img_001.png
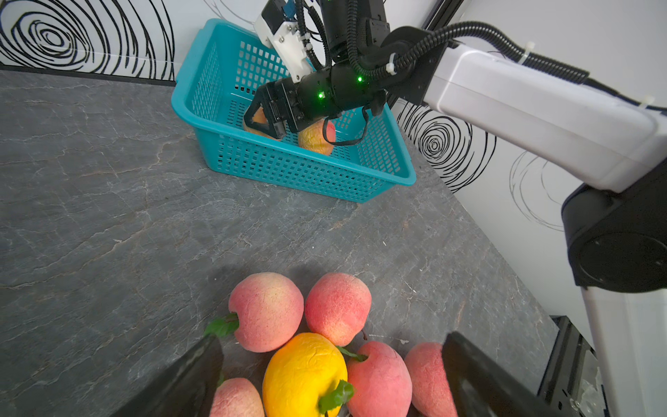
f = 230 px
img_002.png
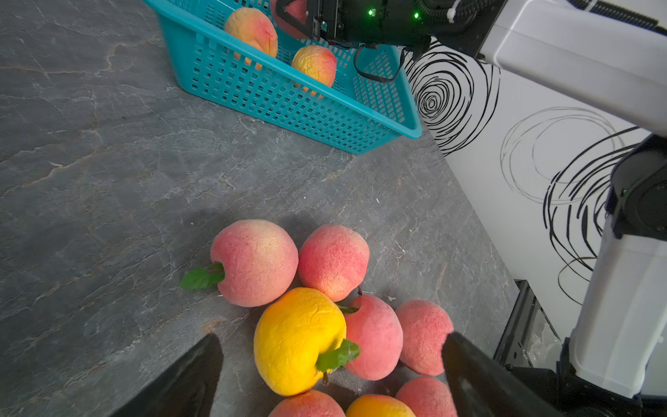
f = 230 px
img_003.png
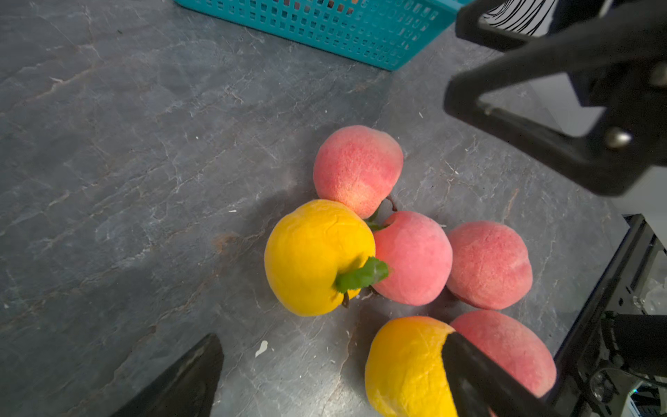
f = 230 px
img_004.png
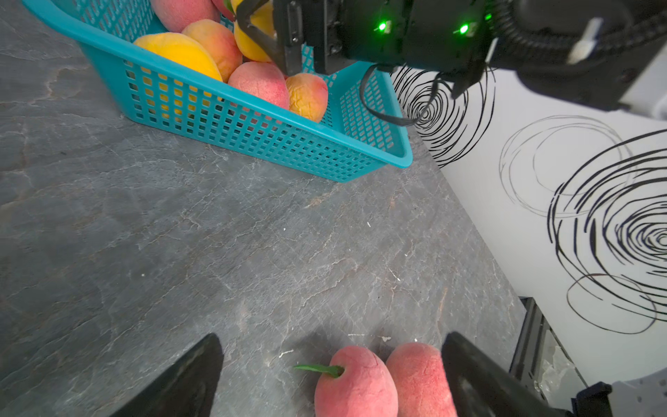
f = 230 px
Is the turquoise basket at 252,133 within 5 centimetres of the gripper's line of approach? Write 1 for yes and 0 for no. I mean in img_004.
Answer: 0
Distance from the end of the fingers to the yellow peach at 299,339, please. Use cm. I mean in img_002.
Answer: 10
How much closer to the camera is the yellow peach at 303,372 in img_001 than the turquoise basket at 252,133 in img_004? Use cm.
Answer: 5
